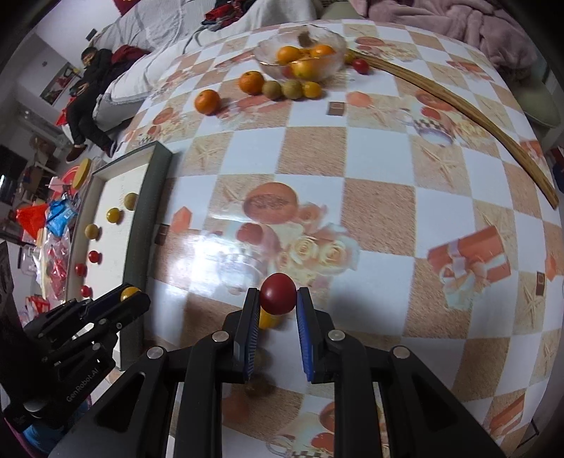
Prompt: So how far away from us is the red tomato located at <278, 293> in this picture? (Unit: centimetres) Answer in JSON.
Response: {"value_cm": 11.5}

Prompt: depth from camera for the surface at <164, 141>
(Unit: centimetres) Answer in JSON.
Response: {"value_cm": 28.3}

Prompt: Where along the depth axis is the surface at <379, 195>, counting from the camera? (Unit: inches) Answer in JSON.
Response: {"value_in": 6.6}

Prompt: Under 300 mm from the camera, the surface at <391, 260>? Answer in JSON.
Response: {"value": true}

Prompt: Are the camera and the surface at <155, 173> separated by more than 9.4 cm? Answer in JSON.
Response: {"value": true}

